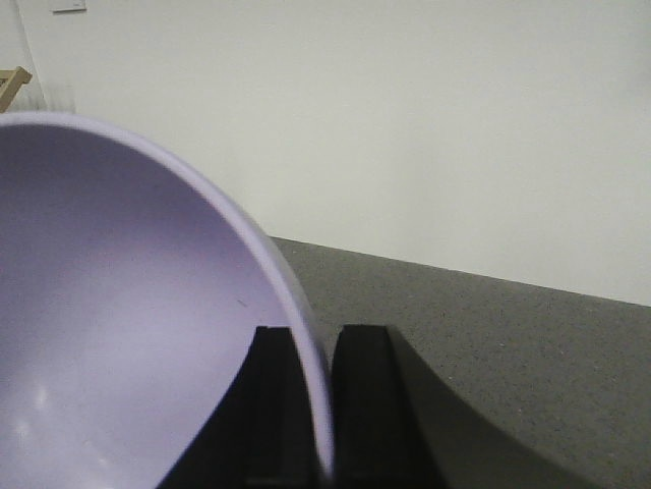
depth separation the spot at pixel (457,453) to the spot at pixel (643,127) - 478 mm
depth of the spot at pixel (483,17) - 577 mm
the spot at pixel (502,276) distance to camera - 685 mm
the spot at pixel (461,463) range from camera - 65 mm
distance from the spot at pixel (643,127) to the spot at pixel (483,17) - 211 mm
the spot at pixel (291,438)/the spot at pixel (233,88) closer to camera - the spot at pixel (291,438)
d(the spot at pixel (291,438), the spot at pixel (502,276)) - 658 mm
